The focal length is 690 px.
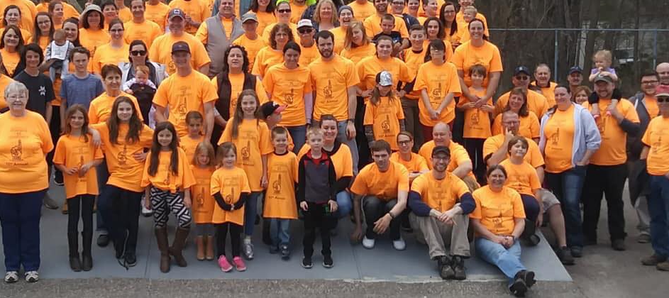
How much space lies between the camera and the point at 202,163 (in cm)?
662

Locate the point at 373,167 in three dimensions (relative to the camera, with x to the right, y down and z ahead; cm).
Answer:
(39, 19, 712)

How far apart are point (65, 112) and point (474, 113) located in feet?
15.5

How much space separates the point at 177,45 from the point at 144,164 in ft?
4.15

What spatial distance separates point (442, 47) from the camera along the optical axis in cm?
831

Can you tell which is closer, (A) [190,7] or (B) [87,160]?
(B) [87,160]

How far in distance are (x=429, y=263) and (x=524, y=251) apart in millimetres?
1033

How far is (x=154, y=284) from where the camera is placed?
6.26 metres

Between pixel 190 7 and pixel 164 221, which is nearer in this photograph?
pixel 164 221

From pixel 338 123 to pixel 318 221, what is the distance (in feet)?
4.35

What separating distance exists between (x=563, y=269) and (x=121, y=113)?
4.44 metres

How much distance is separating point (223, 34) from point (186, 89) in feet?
5.62

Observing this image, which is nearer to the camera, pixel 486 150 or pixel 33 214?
pixel 33 214

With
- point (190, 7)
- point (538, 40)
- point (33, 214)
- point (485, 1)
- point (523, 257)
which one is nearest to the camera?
point (33, 214)

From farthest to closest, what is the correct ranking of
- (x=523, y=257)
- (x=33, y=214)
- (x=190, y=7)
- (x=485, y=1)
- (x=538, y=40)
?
(x=485, y=1), (x=538, y=40), (x=190, y=7), (x=523, y=257), (x=33, y=214)

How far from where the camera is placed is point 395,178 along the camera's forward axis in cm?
713

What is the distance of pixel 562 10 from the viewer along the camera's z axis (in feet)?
72.3

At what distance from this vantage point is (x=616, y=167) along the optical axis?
784 cm

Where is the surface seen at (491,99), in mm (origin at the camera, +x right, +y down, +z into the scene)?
(1930, -613, 8747)

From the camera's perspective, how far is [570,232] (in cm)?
770

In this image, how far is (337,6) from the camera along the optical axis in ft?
31.1

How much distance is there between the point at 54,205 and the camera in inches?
311

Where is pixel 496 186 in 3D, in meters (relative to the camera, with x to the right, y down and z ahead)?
(1.56, 0.36, 6.92)
